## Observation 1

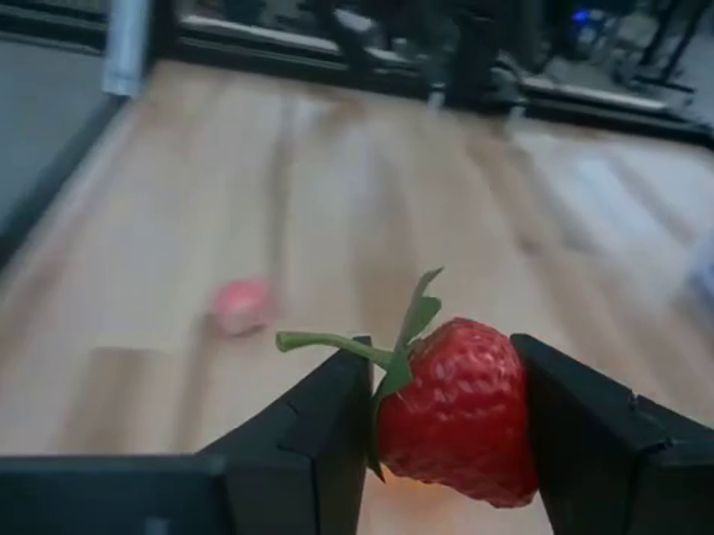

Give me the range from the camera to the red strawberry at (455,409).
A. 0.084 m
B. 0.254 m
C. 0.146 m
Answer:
A. 0.084 m
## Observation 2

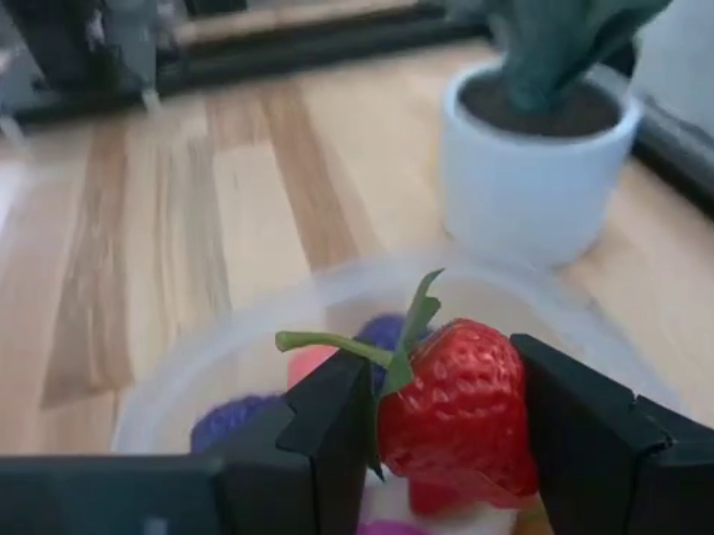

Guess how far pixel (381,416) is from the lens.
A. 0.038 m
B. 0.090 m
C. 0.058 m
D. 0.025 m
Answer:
B. 0.090 m
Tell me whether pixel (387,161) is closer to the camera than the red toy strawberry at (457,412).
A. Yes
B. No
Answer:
B. No
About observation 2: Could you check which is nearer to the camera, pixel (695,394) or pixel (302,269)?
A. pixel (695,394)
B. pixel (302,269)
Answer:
A. pixel (695,394)
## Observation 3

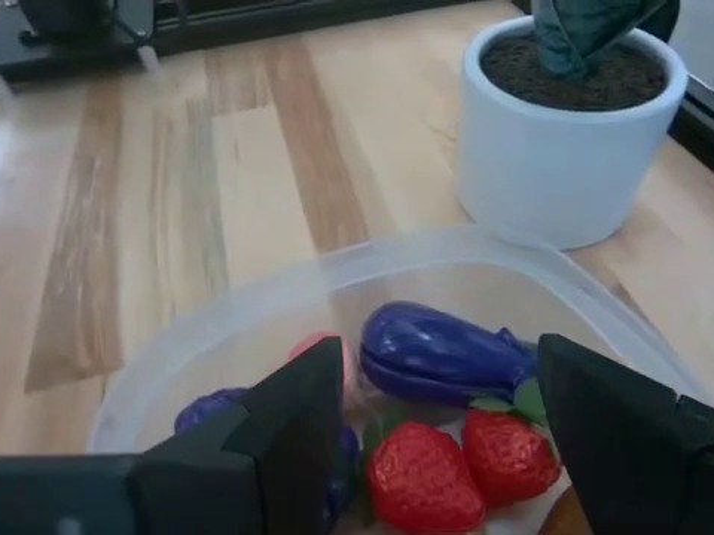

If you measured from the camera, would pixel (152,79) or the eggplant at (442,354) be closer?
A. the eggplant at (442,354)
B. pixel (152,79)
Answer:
A. the eggplant at (442,354)
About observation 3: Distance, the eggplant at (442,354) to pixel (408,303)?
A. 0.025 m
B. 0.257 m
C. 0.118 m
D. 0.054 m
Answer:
A. 0.025 m
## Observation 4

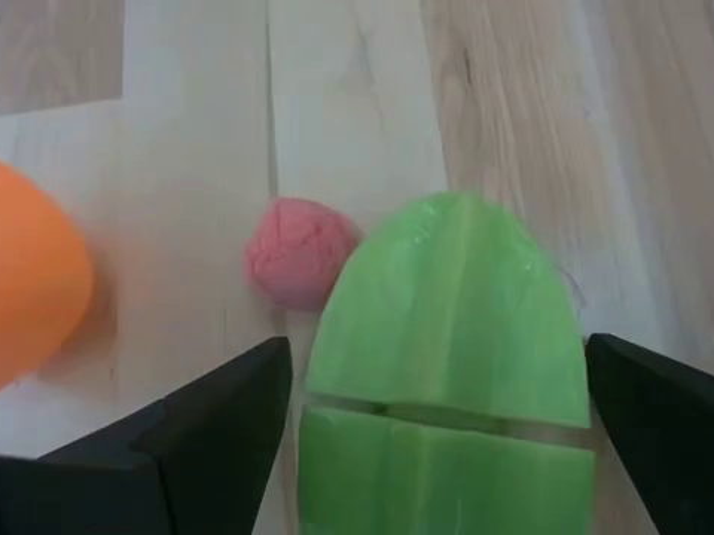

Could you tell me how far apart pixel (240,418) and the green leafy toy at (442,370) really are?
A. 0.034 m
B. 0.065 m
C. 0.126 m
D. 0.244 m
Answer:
A. 0.034 m
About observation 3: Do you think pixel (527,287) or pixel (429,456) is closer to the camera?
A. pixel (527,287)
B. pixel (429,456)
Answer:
B. pixel (429,456)
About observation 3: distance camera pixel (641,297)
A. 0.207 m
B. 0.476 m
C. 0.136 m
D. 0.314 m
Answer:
A. 0.207 m
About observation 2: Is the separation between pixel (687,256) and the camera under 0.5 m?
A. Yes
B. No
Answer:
A. Yes
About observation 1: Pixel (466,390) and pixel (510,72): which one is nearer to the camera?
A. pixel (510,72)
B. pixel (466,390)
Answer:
B. pixel (466,390)
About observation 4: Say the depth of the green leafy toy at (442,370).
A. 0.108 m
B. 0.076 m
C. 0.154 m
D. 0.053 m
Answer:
B. 0.076 m
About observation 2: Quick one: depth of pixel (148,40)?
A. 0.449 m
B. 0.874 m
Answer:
A. 0.449 m
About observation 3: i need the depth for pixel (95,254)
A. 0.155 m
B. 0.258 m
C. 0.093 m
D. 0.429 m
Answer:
B. 0.258 m
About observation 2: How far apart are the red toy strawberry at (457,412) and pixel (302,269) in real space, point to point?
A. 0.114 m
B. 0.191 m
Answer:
B. 0.191 m
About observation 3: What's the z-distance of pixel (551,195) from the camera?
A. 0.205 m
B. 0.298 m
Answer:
A. 0.205 m
